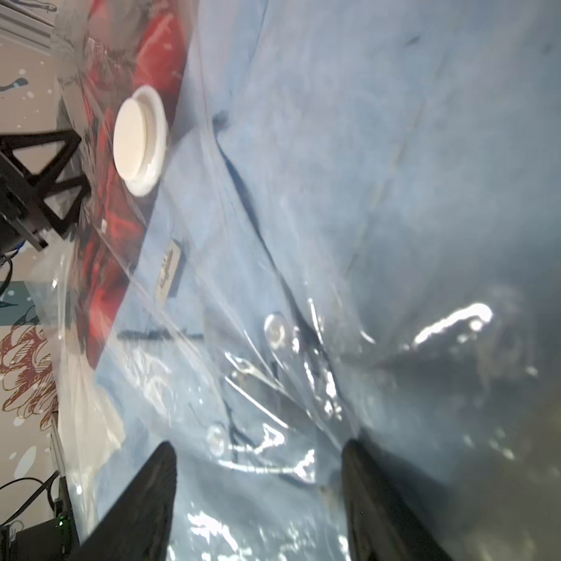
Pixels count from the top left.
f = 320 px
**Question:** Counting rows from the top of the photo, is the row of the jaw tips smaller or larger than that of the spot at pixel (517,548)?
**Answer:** The row number is smaller for the jaw tips.

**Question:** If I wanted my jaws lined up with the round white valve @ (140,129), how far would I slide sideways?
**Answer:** Looks like 2.7 in left.

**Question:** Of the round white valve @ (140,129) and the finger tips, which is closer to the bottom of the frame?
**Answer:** The finger tips are nearer the bottom of the frame than the round white valve @ (140,129).

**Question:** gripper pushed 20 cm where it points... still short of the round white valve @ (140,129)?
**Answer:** No

